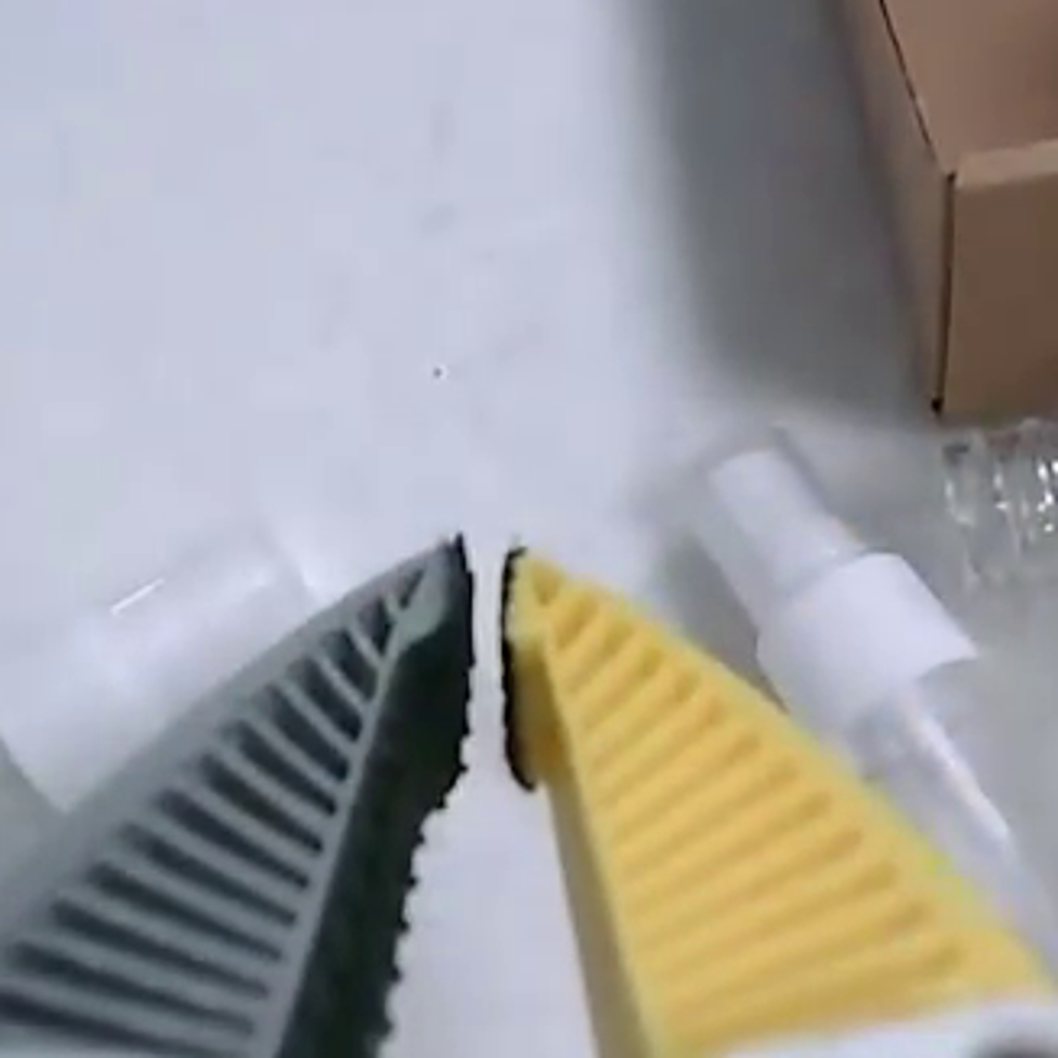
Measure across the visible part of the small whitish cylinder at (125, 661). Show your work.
True span ≈ 4.2 cm
Edges: (10, 753), (273, 543)
Apparent span = sqrt((273 - 10)^2 + (753 - 543)^2) = 337 px
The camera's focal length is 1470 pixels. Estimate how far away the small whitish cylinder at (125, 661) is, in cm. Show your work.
Distance from the camera = focal length * true span / apparent span = 1470 * 4.2 / 337 = 18.3 cm
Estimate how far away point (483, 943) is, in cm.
17.5
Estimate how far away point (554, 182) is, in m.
0.231
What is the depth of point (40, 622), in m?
0.206
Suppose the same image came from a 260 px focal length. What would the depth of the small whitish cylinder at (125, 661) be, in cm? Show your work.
Distance from the camera = focal length * true span / apparent span = 260 * 4.2 / 337 = 3.2 cm
